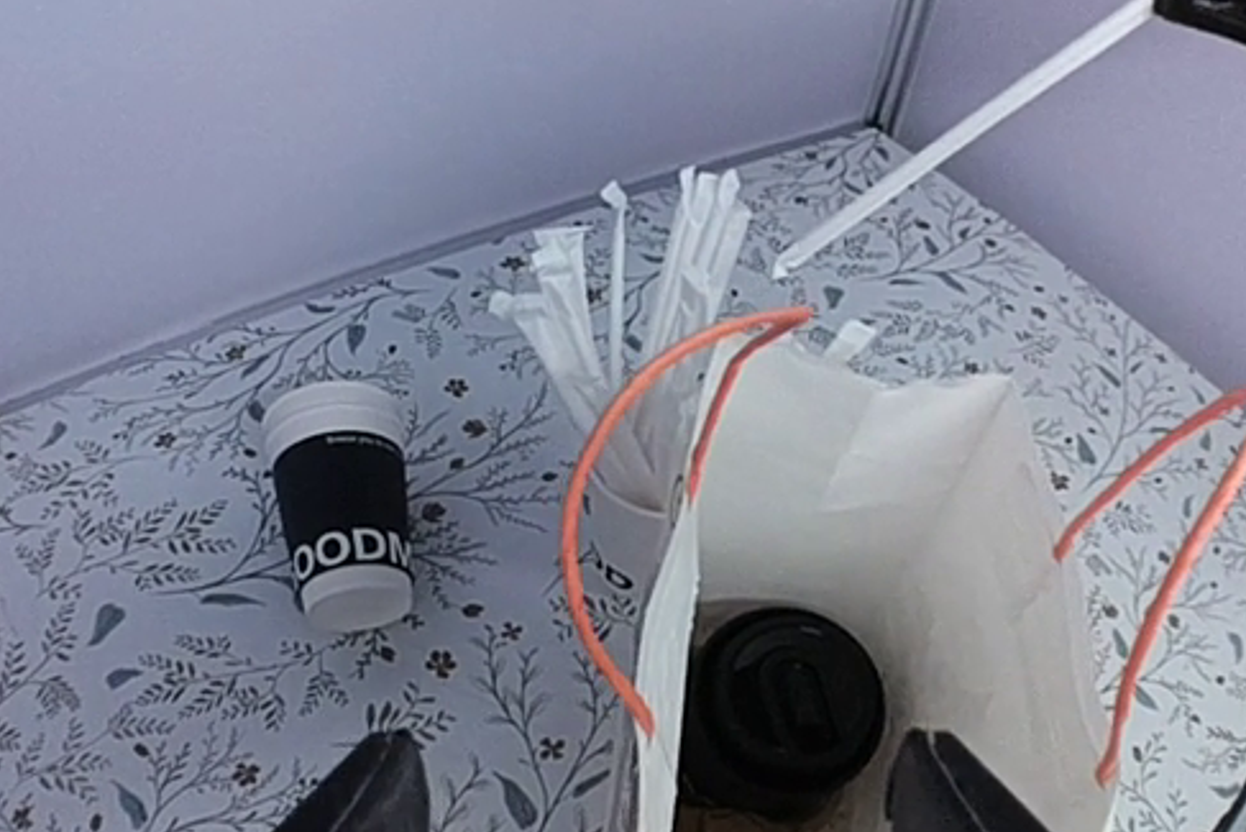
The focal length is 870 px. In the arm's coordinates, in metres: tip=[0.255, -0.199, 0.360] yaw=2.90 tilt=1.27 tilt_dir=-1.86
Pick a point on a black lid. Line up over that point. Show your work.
Black lid: at (786, 707)
Spot straight below the gripper: below the picture
Gap right in the picture ≈ 0.087 m
Gap up in the picture ≈ 0.109 m
Picture right, in the arm's axes = (cos(yaw), sin(yaw)) = (cos(2.90), sin(2.90)) = (-0.971, 0.239)
Picture up, in the arm's axes = (-sin(yaw), cos(yaw)) = (-0.239, -0.971)
Move = gap right · picture right + gap up · picture up = 0.087 · (-0.971, 0.239) + 0.109 · (-0.239, -0.971) = (-0.111, -0.085) m
Goal = tip + move = (0.255, -0.199) + (-0.111, -0.085) = (0.144, -0.284) m
Length of the move = √((-0.111)² + (-0.085)²) = 0.140 m
Already lined up (within 0.02 m)? 0.140 ≥ 0.02, so no
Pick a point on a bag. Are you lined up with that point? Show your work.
Bag: at (845, 495)
Spot straight below the gripper: below the picture
Gap right in the picture ≈ 0.095 m
Gap up in the picture ≈ 0.166 m
Picture right, in the arm's axes = (cos(yaw), sin(yaw)) = (cos(2.90), sin(2.90)) = (-0.971, 0.239)
Picture up, in the arm's axes = (-sin(yaw), cos(yaw)) = (-0.239, -0.971)
Move = gap right · picture right + gap up · picture up = 0.095 · (-0.971, 0.239) + 0.166 · (-0.239, -0.971) = (-0.132, -0.138) m
Goal = tip + move = (0.255, -0.199) + (-0.132, -0.138) = (0.123, -0.337) m
Length of the move = √((-0.132)² + (-0.138)²) = 0.191 m
Lined up (within 0.02 m)? 0.191 ≥ 0.02, so no
